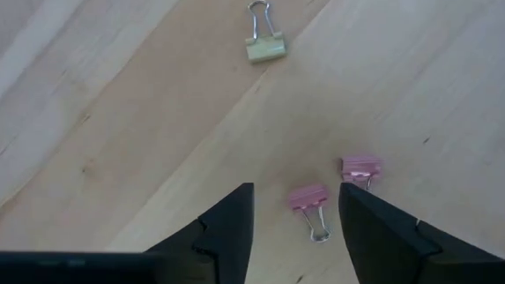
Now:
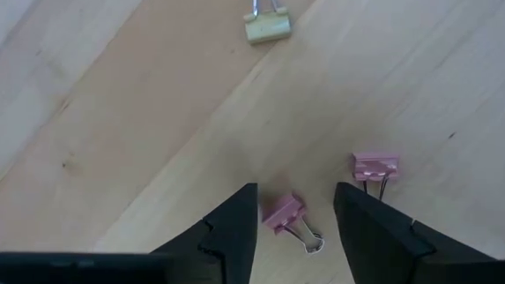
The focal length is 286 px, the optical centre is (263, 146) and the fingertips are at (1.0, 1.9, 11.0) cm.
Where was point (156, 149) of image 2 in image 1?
[168, 156]
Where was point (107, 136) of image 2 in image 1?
[123, 145]
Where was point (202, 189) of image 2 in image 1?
[209, 189]
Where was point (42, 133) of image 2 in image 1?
[65, 143]
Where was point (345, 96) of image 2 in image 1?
[332, 109]
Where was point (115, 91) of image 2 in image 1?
[132, 105]
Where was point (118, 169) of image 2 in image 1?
[133, 174]
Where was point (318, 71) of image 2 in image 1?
[310, 86]
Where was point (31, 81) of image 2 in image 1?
[55, 97]
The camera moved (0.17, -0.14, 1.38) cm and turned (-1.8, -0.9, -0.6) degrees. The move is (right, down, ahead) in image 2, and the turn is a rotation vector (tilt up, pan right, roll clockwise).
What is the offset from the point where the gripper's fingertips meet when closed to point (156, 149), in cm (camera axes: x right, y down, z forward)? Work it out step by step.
Same point in image 1: (168, 156)
Lens distortion: small
Corrected for the turn = (168, 156) rotated by (1.8, 0.9, 0.6) degrees = (173, 146)
Disparity in x = 173 - 156 = 17 px
Pixels from centre = 173 - 263 = -90 px
Depth = (focal length * move right - pixels from centre * move ahead) / disparity = (286 * 0.17 - (-90) * 1.38) / 17 = (48.62 - (-124.2)) / 17 = 172.82 / 17 = 10.2 cm
Right of the camera = (x - centre x) * depth / focal length = (156 - 263) * 10.2 / 286 = -3.8 cm
Down from the camera = (y - centre y) * depth / focal length = (149 - 146) * 10.2 / 286 = 0.1 cm
Offset = (right, down, depth) - fingertips = (-3.8, 0.1, 10.2) - (1.0, 1.9, 11.0) = (-4.8, -1.8, -0.8) cm
Between the fingers? no
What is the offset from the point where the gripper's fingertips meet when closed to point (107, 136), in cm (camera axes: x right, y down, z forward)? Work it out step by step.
Same point in image 1: (123, 145)
Lens distortion: small, but the point shifts too little to triangulate reliably
Estimated depth ~ 10.3 cm
Right of the camera = (x - centre x) * depth / focal length = (107 - 263) * 10.3 / 286 = -5.6 cm
Down from the camera = (y - centre y) * depth / focal length = (136 - 146) * 10.3 / 286 = -0.4 cm
Offset = (right, down, depth) - fingertips = (-5.6, -0.4, 10.3) - (1.0, 1.9, 11.0) = (-6.6, -2.3, -0.7) cm
Between the fingers? no
